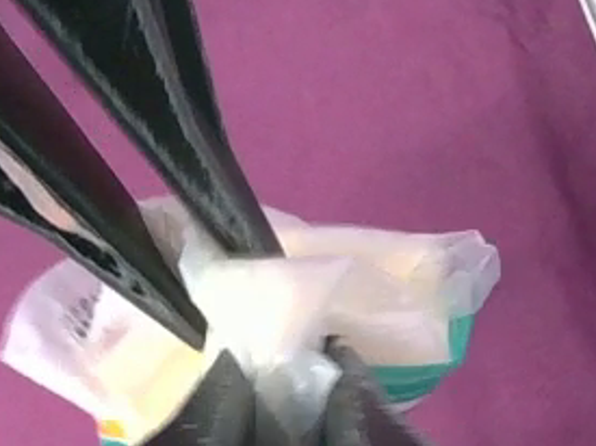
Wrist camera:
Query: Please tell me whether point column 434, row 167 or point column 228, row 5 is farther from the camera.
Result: Point column 228, row 5.
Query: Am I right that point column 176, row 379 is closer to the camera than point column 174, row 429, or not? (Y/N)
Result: N.
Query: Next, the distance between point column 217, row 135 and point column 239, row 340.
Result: 3 centimeters.
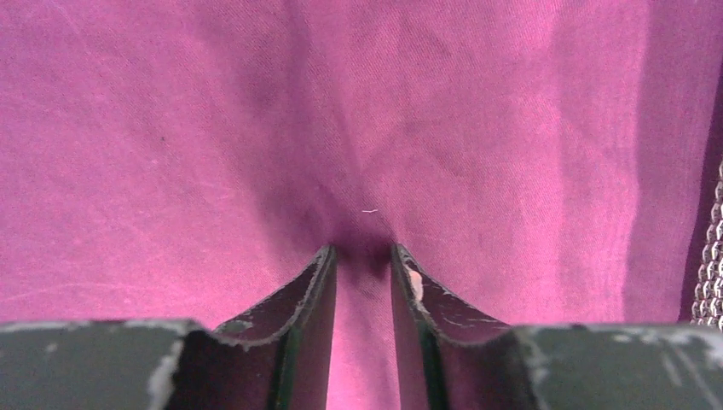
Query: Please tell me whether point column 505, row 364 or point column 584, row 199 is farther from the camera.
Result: Point column 584, row 199.
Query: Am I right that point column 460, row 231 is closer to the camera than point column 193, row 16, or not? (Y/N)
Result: N.
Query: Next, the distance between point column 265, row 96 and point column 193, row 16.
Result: 3 centimeters.
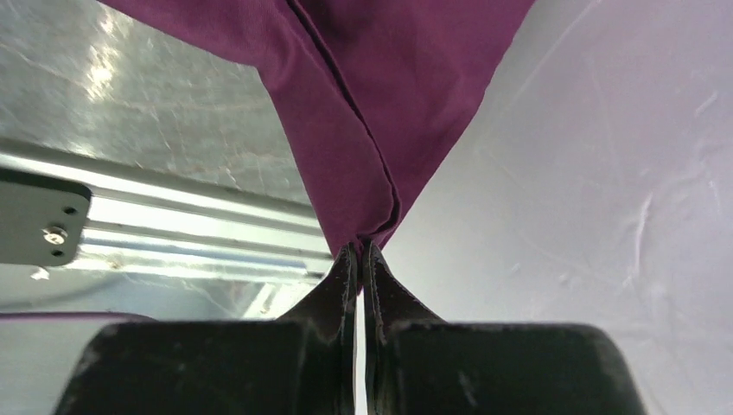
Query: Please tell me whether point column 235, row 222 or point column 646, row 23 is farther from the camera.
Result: Point column 235, row 222.
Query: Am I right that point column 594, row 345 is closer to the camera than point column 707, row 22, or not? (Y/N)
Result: Y.
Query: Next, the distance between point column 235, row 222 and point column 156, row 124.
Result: 10 centimeters.
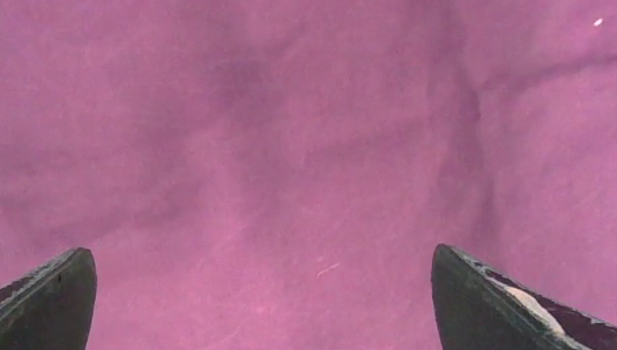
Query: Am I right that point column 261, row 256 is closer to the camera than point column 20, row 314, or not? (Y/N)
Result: N.
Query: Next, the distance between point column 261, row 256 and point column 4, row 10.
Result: 15 centimeters.
